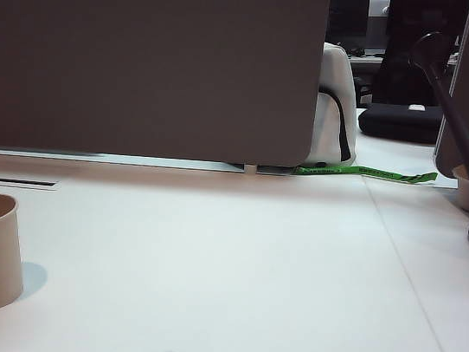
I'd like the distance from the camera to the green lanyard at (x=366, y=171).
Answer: approximately 74.1 cm
